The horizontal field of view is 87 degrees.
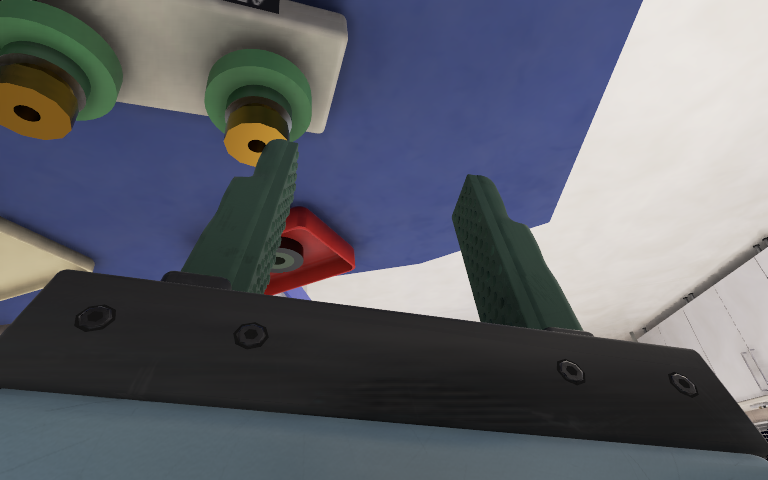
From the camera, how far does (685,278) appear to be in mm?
3141

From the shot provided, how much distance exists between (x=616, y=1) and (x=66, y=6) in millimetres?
275

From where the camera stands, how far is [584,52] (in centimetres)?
25.4

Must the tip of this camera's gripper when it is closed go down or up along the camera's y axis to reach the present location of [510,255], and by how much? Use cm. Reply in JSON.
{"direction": "down", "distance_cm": 2.6}

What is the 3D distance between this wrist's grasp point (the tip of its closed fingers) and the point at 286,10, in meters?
0.11

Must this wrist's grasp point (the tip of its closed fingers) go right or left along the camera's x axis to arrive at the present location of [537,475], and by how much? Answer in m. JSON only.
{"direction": "right", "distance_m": 0.020}

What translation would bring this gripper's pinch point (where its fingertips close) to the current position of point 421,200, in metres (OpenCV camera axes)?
(0.036, -0.014, 0.220)

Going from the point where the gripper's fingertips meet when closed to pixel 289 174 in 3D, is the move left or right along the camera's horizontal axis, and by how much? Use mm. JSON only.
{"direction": "left", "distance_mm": 28}

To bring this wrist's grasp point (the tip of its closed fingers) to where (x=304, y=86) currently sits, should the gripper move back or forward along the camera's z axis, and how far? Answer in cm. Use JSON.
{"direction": "forward", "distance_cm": 5.2}

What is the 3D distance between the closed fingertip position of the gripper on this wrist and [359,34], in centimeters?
12.3

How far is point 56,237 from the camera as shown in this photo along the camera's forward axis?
0.36 meters

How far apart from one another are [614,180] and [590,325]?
2508 millimetres

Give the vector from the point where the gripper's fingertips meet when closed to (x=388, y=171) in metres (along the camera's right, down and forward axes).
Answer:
(0.005, -0.034, 0.181)

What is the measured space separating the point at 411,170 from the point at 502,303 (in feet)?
0.79

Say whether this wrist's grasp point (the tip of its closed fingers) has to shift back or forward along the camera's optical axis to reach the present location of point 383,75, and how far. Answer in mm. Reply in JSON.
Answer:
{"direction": "forward", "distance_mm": 103}

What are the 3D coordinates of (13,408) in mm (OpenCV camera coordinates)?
(-40, 18, 44)

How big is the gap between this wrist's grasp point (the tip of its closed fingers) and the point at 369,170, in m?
0.18

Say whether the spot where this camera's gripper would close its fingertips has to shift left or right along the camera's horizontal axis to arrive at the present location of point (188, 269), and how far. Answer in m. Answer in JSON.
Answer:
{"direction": "left", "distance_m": 0.038}

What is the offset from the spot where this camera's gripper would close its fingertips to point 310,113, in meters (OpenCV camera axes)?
(-0.037, -0.044, 0.061)

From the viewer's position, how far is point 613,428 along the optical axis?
5.9 cm
